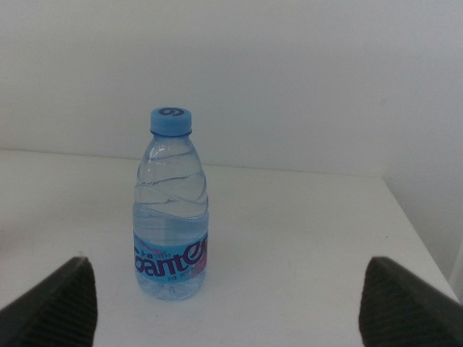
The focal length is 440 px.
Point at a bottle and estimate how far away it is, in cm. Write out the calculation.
Position in the image: (171, 198)
Edge pixels: (134, 203), (207, 203)
Span in pixels = 207 - 134 = 73 px
Actual span ≈ 5.9 cm
Distance = focal length × actual span / span in pixels = 440 × 5.9 / 73 = 35.6 cm
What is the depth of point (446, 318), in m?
0.083
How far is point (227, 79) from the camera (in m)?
0.599
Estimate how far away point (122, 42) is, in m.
0.592
